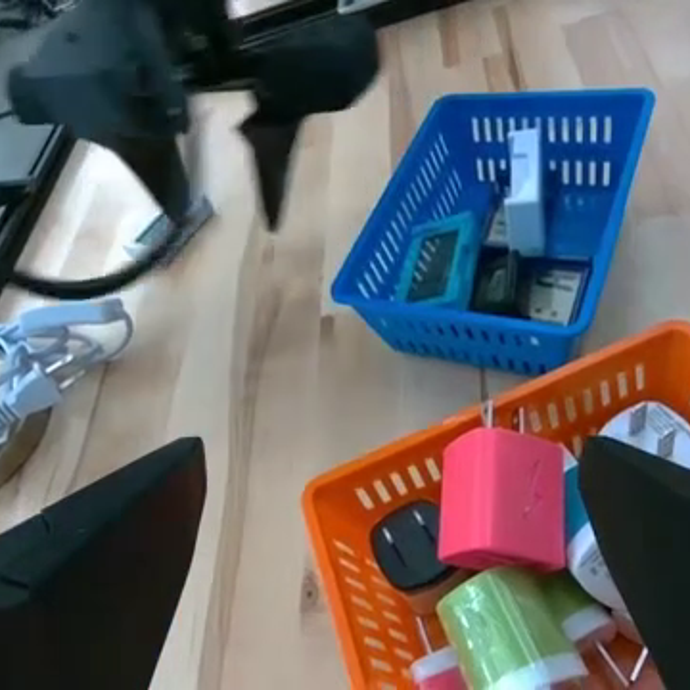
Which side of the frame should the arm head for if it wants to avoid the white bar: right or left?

left

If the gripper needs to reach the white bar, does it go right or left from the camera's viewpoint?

right

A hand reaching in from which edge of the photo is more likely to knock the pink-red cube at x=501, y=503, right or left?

right

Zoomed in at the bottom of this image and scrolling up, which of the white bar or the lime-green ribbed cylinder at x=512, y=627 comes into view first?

the lime-green ribbed cylinder

